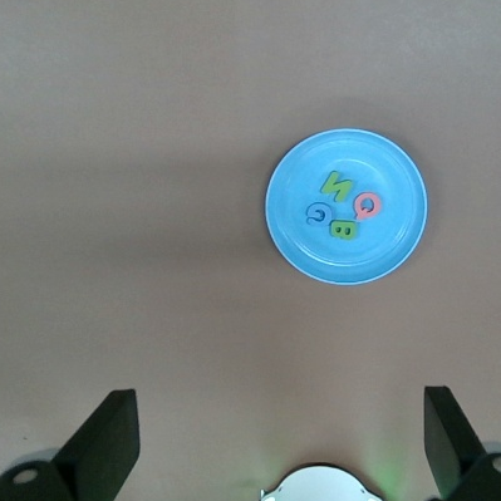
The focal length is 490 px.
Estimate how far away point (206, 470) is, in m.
0.75
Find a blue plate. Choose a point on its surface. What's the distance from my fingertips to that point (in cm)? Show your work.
Where the fingertips would meet: at (280, 396), depth ≈ 16.4 cm
Blue plate: at (348, 195), depth ≈ 61.3 cm
Forward = object depth - fingertip depth = 61.3 - 16.4 = 44.9 cm
Right of the fingertips ≈ 5.5 cm
Down from the fingertips ≈ -9.0 cm
Straight-line distance = √(forward² + right² + down²) = √(44.9² + 5.5² + (-9.0)²) = 46.1 cm
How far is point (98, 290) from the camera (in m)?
0.67
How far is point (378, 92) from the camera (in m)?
0.58
